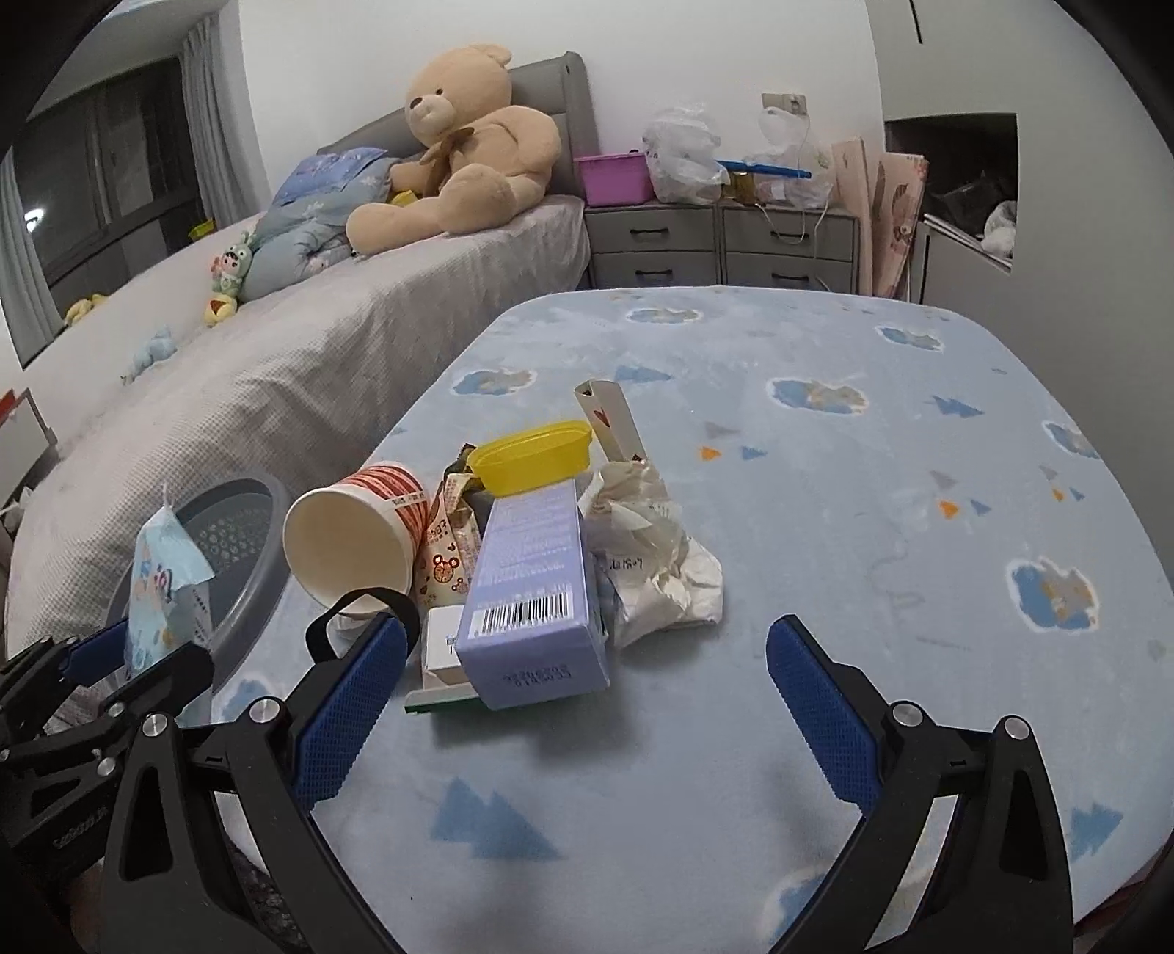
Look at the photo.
Imagine arms parked at each side of the frame. Which arm, left or right, would need to stretch less to reach the paper cup? left
Answer false or true: the yellow lid is to the left of the paper cup. false
If the image were rotated by two quarter turns, would the cloud-print cover seen at column 844, row 456 sit on the left or right? left
